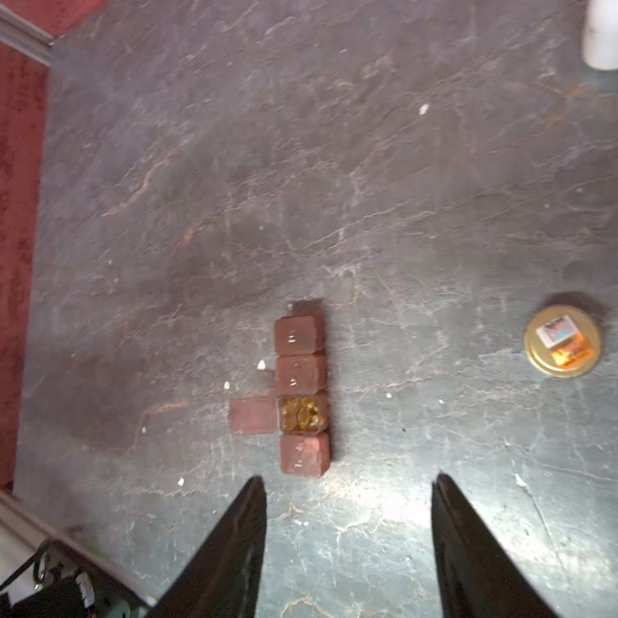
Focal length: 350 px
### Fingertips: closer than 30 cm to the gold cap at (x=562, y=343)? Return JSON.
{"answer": true}

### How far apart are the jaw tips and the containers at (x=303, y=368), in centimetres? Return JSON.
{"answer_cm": 18.0}

